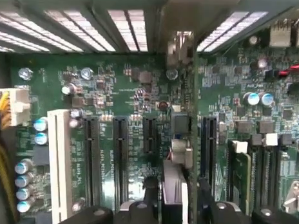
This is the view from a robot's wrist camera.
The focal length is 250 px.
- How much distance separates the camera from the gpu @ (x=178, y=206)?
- 11.7 centimeters.
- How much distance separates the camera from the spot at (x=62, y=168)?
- 17.1 centimeters.
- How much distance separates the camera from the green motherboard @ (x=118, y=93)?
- 17.8 centimeters.
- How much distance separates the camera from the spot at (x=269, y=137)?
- 16.0 centimeters.
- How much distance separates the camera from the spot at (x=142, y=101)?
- 17.8 centimeters.
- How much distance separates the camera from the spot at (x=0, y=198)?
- 17.6 centimeters.
